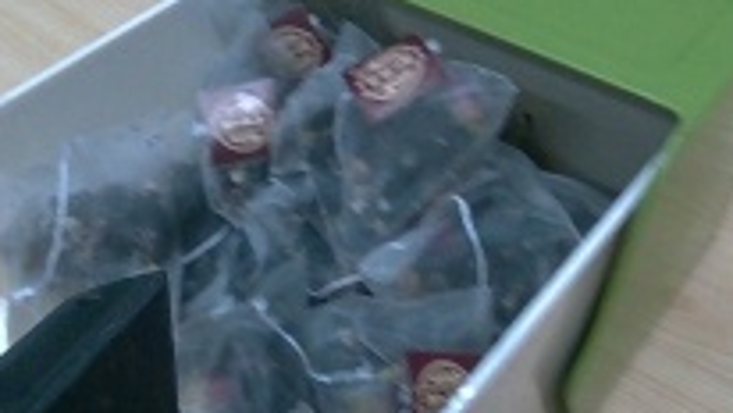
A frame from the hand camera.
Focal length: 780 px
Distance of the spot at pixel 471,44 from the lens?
18.5 cm.
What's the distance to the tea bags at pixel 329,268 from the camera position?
18.9 cm.
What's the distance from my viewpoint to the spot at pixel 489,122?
16.9 cm.
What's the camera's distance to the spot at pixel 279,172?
19.9 cm.
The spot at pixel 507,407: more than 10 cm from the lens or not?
Yes.
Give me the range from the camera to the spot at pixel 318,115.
18.9 cm.
